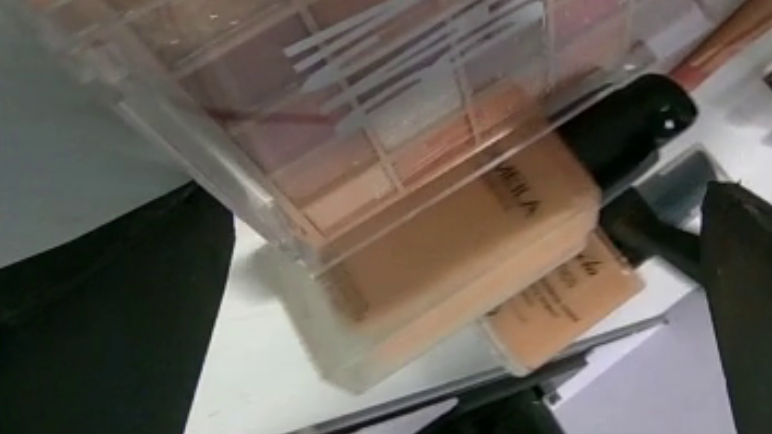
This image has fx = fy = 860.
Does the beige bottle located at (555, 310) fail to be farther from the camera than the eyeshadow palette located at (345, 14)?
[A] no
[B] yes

A

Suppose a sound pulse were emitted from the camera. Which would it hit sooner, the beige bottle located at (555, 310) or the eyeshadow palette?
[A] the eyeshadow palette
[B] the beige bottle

A

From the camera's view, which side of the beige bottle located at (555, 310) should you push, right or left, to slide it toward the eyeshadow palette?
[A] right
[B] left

A

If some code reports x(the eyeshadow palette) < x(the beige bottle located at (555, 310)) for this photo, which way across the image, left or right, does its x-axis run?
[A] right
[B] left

A

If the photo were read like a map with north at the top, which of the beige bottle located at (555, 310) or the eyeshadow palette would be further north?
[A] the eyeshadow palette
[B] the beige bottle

A

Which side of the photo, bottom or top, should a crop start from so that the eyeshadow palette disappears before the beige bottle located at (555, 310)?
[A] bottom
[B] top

B

